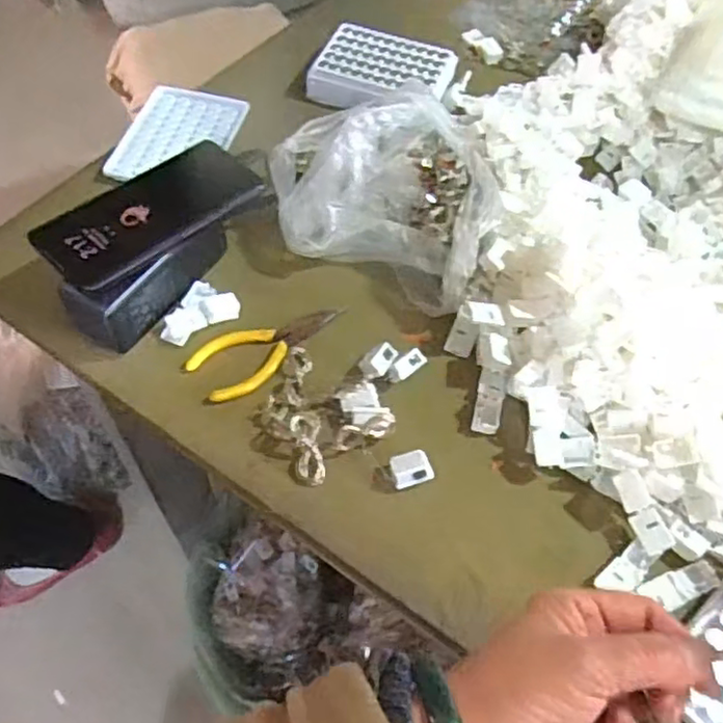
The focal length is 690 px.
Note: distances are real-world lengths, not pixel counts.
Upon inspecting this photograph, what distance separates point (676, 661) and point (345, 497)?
0.752ft

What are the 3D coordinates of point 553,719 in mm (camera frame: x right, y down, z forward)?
(78, 145, 279)

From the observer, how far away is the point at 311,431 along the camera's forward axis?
0.47m

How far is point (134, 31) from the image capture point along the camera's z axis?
3.626 ft

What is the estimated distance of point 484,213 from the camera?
0.52 metres

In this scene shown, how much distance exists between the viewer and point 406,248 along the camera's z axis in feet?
1.80

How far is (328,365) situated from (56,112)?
5.918 ft

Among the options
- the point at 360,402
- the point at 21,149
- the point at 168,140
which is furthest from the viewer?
the point at 21,149

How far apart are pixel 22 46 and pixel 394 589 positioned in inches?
78.73

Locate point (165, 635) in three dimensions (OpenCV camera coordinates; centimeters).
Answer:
(-29.9, 41.8, 105.2)

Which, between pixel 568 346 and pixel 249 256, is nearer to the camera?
pixel 568 346

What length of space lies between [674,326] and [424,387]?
176 mm

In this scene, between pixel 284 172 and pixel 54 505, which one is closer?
pixel 284 172

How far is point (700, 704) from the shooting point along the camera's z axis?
392mm

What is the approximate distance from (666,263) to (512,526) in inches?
9.08

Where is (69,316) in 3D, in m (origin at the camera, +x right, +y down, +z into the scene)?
(-0.215, -0.033, 0.506)

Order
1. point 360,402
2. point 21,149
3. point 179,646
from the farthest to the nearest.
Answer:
1. point 21,149
2. point 179,646
3. point 360,402

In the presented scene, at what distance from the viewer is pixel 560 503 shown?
47.2cm

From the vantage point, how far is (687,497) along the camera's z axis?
0.45 m

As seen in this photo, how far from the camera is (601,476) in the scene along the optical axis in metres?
0.47

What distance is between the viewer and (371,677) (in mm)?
302

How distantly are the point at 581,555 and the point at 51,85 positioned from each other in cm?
201.2

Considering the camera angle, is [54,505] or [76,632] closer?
[54,505]
